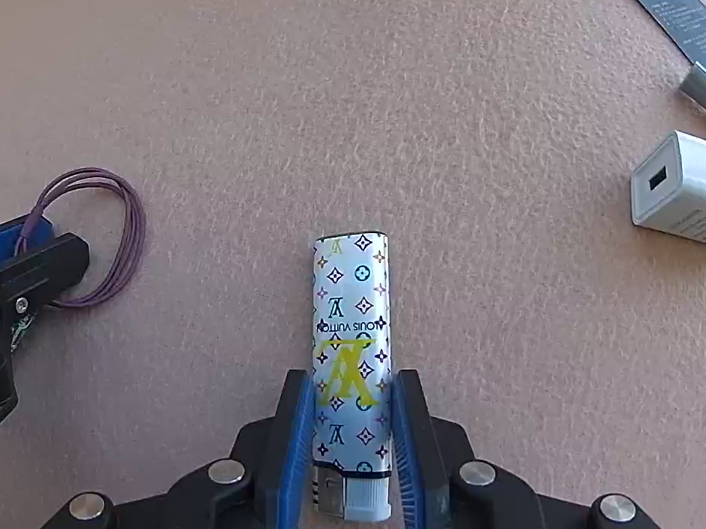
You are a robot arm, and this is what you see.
Question: Horizontally, relative to the patterned lighter, is the dark card left or right in the picture?
Answer: right

Question: Based on the photo, is the patterned lighter narrow enough to grip with fingers that open to 0.9 cm?
Answer: no

Question: To get the patterned lighter onto the dark card, is the required image direction down or up?
Answer: up

